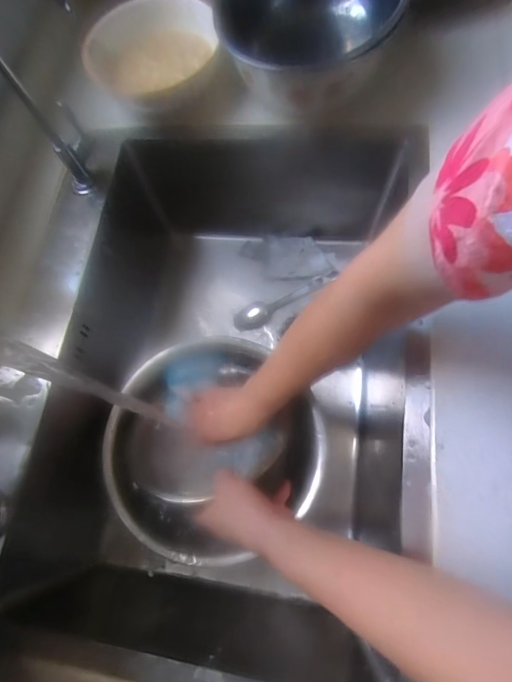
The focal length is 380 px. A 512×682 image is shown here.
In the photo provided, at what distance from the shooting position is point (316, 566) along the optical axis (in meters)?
0.28

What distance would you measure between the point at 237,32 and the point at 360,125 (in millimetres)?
187

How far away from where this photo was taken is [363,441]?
0.59 meters

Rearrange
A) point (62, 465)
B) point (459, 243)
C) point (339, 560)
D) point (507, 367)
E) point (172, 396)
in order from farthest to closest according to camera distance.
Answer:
point (62, 465)
point (172, 396)
point (507, 367)
point (339, 560)
point (459, 243)

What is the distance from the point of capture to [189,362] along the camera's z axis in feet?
1.65

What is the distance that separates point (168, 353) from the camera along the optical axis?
0.50 metres

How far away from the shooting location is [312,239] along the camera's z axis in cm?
62.4

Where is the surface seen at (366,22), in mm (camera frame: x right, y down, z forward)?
(124, -361, 458)

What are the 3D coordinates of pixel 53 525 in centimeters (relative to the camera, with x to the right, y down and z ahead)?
(-30.6, 27.9, 54.6)

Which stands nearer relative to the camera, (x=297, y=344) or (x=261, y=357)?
(x=297, y=344)

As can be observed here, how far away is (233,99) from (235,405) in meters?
0.36

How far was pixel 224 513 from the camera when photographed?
1.156ft

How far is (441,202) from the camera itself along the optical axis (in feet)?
0.72

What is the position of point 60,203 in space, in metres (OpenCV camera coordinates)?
(-0.255, -0.175, 0.492)

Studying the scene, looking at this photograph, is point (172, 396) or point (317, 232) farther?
point (317, 232)

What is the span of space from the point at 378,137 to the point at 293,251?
19.0 centimetres

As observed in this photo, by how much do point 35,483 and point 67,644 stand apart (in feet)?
1.01

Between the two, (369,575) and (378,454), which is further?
(378,454)

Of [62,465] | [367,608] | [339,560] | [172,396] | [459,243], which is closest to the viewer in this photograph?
[459,243]

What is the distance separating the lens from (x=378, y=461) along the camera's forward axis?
1.931 feet

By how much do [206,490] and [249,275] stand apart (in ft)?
1.12

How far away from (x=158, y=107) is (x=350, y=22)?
24.7cm

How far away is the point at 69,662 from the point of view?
0.990 feet
